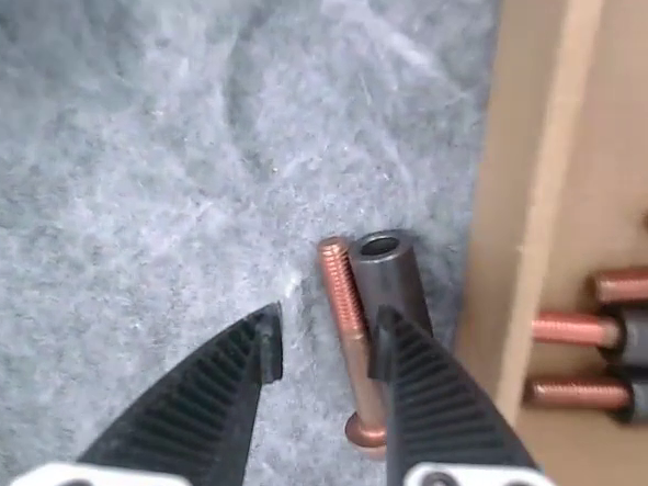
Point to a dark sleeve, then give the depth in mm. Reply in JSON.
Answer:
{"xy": [393, 284], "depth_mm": 131}

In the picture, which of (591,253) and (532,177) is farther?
(591,253)

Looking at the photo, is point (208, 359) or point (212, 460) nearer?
point (212, 460)

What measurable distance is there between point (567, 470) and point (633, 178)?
8.4 centimetres

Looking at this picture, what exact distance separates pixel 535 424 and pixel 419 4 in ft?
0.416

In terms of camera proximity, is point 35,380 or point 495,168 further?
point 35,380

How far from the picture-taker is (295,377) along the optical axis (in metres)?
0.157

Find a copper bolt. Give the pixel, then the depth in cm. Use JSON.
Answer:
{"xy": [350, 334], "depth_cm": 14.1}

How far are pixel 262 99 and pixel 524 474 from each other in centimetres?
10.1

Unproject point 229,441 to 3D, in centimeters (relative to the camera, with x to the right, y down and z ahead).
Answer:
(-1.7, 3.6, 8.9)

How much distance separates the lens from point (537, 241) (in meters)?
0.099

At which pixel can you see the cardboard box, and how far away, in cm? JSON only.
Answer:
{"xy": [525, 198], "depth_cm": 9.9}

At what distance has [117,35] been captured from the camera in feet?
0.402

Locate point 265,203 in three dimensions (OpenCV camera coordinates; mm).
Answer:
(-16, -11, 137)

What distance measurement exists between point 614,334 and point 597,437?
1.36 inches

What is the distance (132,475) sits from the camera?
7.4 centimetres

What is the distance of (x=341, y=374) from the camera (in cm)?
15.7

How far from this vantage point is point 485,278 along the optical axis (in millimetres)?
124

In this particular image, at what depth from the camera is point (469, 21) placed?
0.122 m

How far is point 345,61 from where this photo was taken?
4.92 inches
